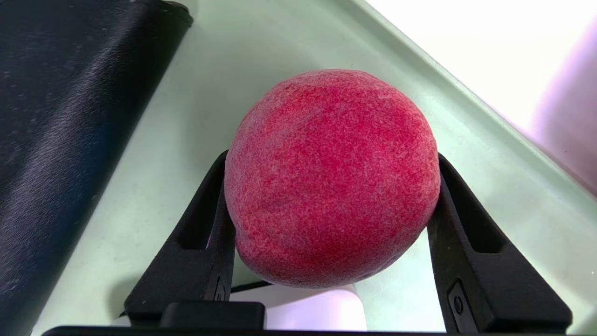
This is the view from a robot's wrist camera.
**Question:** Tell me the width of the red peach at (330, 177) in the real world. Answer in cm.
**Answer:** Something like 6.4 centimetres.

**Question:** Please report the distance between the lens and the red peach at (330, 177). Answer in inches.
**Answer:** Depth: 3.1 inches.

